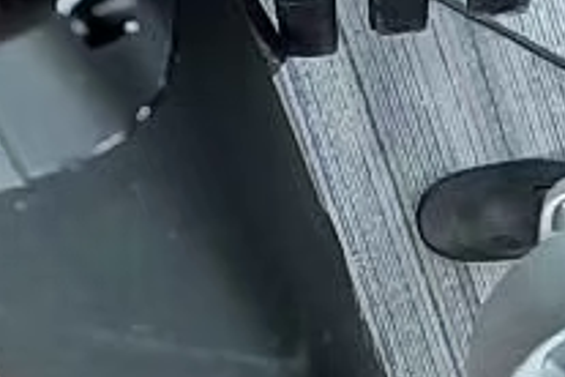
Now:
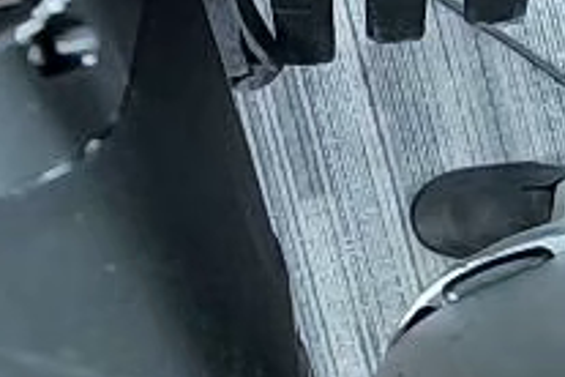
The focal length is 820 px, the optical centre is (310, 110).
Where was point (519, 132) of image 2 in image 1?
[522, 130]
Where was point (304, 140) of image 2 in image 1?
hidden
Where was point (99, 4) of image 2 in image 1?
on the gripper
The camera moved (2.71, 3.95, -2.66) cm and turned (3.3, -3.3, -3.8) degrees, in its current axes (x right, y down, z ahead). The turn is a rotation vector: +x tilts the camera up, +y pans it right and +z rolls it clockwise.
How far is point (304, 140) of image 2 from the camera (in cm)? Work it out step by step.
Match in image 1: hidden, so can't triangulate
Estimated depth ~ 62.1 cm
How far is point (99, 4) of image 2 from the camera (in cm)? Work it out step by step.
Match in image 1: it moves with the camera, so can't triangulate
Estimated depth ~ 5.8 cm
